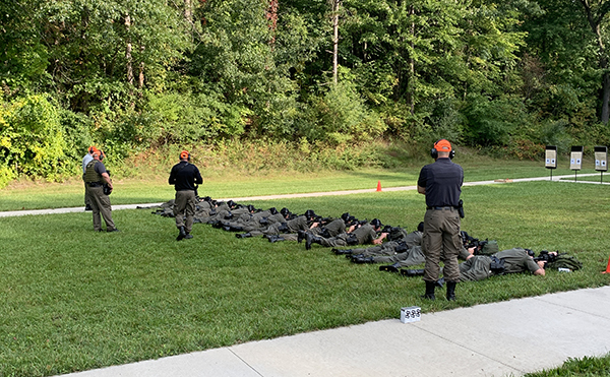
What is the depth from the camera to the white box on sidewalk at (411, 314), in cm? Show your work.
Edge pixels: (399, 314), (421, 314)
Physical span across the view ≈ 23.8 cm
Span in the image = 421 - 399 = 22 px
Focal length ≈ 520 px
Depth = focal length × physical span / span in the image = 520 × 23.8 / 22 = 562.5 cm
